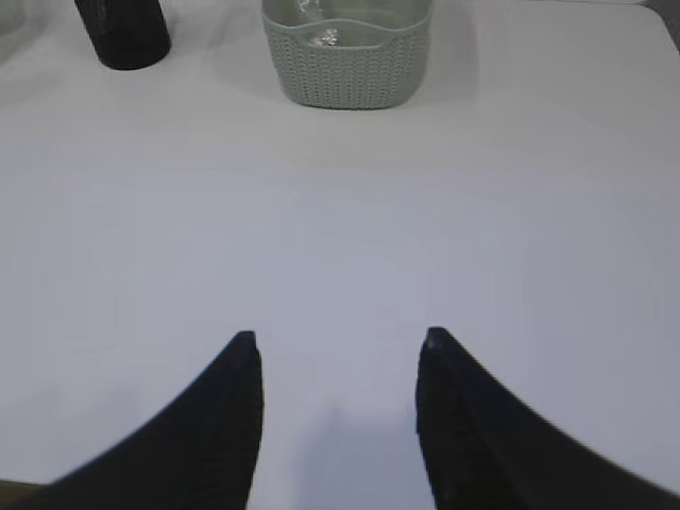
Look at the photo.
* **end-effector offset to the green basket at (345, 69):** 15 mm right; 15 mm up; 381 mm forward
